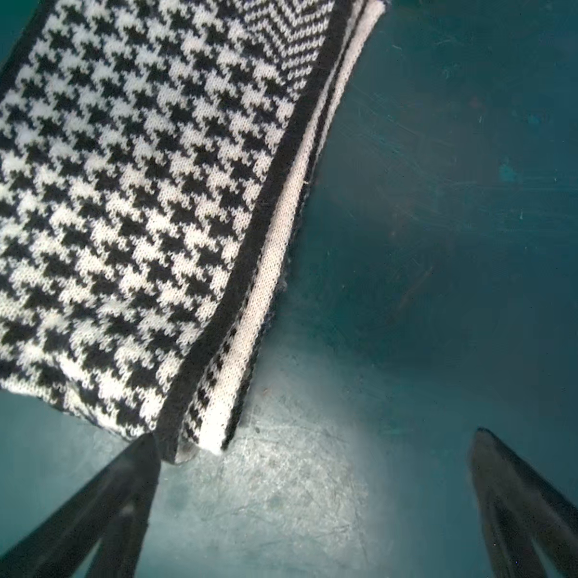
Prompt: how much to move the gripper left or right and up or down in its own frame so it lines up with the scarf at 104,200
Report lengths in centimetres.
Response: 14 cm left, 3 cm up.

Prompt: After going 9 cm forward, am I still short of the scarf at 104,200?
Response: Yes.

